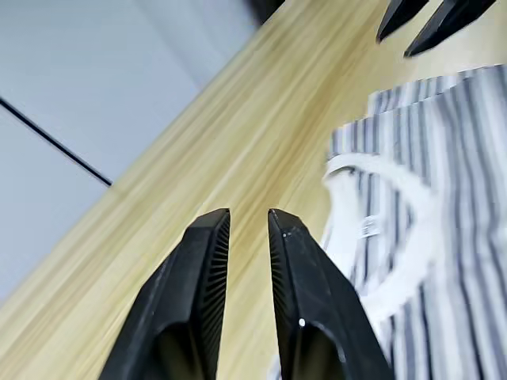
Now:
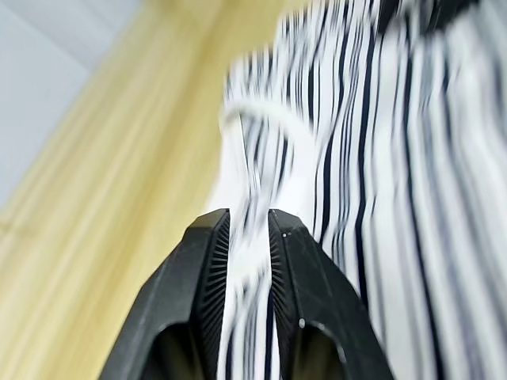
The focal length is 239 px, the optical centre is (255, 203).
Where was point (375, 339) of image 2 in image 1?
on the gripper
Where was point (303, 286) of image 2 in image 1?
on the gripper
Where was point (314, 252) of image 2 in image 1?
on the gripper
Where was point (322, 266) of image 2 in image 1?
on the gripper
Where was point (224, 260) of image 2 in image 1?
on the gripper
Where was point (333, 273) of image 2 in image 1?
on the gripper
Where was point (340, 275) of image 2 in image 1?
on the gripper
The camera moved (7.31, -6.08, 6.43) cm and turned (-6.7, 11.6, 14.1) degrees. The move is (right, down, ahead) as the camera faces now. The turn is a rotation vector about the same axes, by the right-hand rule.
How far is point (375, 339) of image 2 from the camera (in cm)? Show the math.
In image 1: it moves with the camera, so can't triangulate
Estimated depth: about 5.3 cm
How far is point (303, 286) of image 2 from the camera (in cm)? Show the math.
In image 1: it moves with the camera, so can't triangulate
Estimated depth: about 5.7 cm
